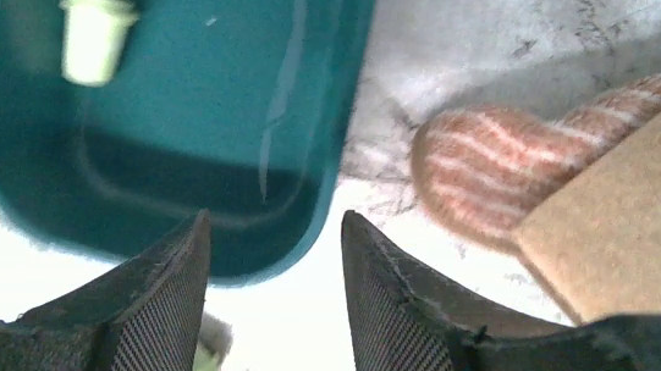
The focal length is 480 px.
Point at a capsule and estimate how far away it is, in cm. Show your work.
Location: (95, 32)
Endpoints: (64, 25), (122, 50)
Span in the image = sqrt((122 - 64)**2 + (50 - 25)**2) = 63 px
Physical span ~ 3.0 cm
Distance = focal length * physical span / span in the image = 480 * 3.0 / 63 = 22.9 cm
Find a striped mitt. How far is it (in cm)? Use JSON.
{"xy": [524, 172], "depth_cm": 22.1}
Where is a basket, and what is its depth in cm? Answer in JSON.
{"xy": [358, 67], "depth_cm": 18.8}
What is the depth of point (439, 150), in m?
0.221
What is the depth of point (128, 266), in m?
0.098
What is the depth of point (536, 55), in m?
0.239
